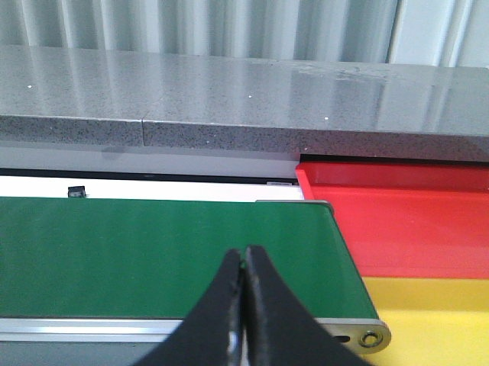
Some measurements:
Sweeping sideways from the photo's centre, which direction gets you to the red tray at (411, 220) before you hit the edge, left or right? right
Moving the red tray at (411, 220) the greatest distance sideways to touch a side border, which border, left or right, would it touch? left
